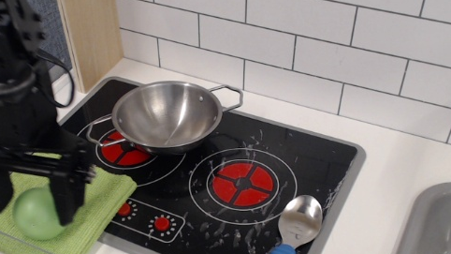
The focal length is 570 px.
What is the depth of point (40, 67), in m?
0.370
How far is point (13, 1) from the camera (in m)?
0.314
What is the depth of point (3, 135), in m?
0.367
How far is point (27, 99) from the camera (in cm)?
36.0
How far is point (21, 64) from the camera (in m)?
0.348
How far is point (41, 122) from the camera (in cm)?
38.1
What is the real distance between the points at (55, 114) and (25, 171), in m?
0.044
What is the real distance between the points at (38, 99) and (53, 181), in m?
0.054
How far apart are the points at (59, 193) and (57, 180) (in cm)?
1.2
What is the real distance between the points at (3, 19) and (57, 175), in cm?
10.1
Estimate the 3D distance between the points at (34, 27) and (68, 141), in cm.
7.3
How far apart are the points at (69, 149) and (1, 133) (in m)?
0.045
